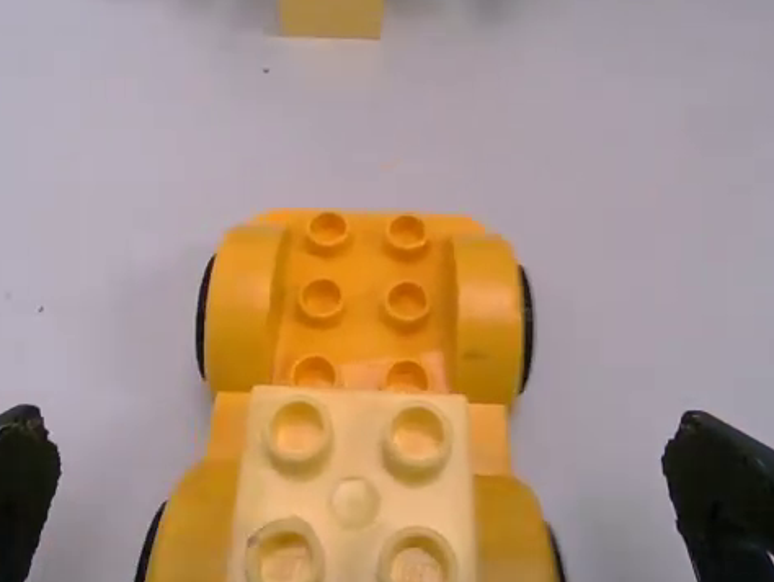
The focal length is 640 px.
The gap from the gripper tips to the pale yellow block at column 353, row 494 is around 11 mm.
